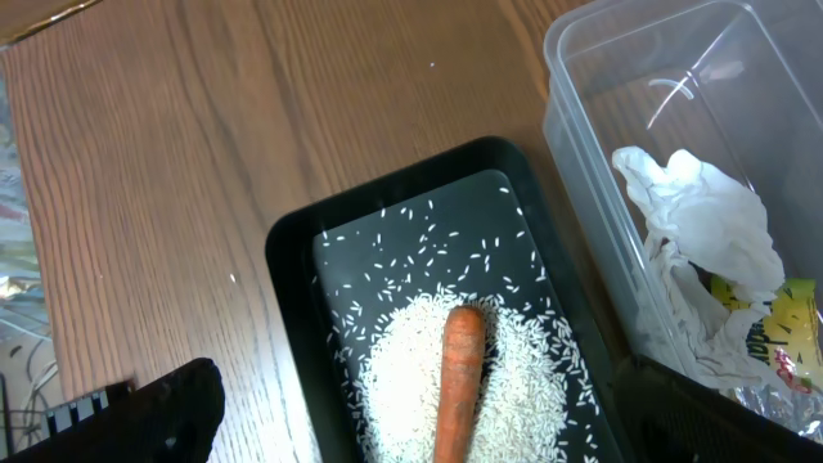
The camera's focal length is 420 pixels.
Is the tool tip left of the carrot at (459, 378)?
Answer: Yep
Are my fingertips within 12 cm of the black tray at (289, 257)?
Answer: Nope
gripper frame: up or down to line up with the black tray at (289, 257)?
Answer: Down
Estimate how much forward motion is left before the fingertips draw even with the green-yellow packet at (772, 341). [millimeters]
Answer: 129 mm
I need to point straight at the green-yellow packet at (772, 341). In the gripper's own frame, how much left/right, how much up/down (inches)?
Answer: 8.7 in right and 4.0 in down
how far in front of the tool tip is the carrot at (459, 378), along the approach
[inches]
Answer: 5.0 in
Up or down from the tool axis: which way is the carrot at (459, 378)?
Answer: Down
